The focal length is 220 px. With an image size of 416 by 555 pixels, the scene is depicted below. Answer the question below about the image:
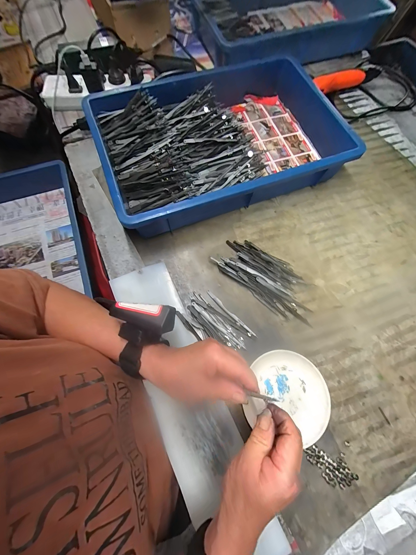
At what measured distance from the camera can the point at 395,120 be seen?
0.50m

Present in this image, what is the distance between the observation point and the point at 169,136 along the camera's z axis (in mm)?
363

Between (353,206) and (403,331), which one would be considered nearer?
(403,331)

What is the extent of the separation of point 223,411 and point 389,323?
300 mm

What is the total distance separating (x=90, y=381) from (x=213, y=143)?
0.40 m

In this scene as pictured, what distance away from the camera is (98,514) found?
169mm

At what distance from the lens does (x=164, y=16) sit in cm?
49.2

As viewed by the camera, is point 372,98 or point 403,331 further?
point 372,98

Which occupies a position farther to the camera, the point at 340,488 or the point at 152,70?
the point at 152,70

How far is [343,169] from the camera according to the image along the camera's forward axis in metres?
0.46

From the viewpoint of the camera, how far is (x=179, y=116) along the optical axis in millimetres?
416

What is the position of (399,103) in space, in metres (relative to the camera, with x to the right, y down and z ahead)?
(0.450, -0.408, 0.512)

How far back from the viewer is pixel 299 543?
0.26 meters

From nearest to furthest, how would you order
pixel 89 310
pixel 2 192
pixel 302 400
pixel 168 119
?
pixel 89 310 < pixel 302 400 < pixel 168 119 < pixel 2 192

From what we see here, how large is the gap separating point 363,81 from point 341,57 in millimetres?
131

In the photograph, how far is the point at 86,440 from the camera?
18.3 centimetres

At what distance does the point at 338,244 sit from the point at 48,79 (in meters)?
0.70

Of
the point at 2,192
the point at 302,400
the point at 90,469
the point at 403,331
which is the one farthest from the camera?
the point at 2,192

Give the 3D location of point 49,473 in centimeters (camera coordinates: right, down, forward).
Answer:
(-11.1, 13.6, 15.2)

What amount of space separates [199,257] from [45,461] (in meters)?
0.30

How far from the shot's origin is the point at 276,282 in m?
0.35

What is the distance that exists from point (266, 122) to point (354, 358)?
19.75 inches

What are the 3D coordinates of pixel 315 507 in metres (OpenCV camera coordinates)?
(0.135, 0.290, 0.274)
